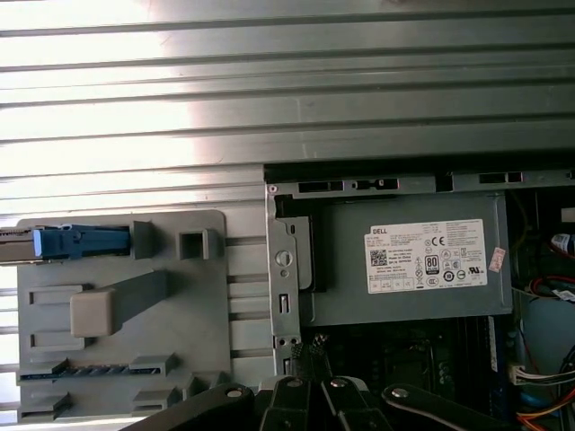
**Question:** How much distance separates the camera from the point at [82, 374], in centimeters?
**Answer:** From where the picture was taken, the point at [82, 374] is about 35.3 cm away.

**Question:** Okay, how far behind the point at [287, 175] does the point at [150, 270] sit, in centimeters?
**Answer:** From the camera, the point at [150, 270] is more distant than the point at [287, 175] by 15.8 cm.

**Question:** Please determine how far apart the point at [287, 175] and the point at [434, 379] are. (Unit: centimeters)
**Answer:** The distance of the point at [287, 175] from the point at [434, 379] is about 28.3 cm.

